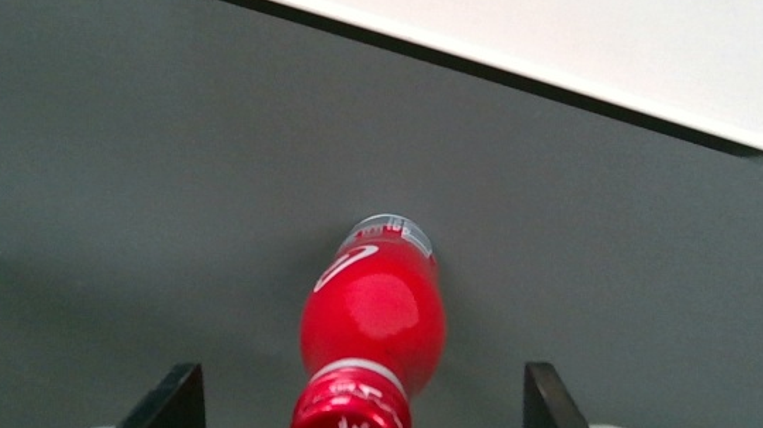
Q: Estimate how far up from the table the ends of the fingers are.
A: roughly 14.6cm
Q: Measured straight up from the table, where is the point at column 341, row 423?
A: roughly 18.2cm
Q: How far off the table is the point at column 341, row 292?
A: roughly 12.2cm
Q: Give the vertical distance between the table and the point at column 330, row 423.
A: roughly 18.2cm
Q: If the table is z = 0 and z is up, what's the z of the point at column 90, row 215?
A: roughly 0.0cm
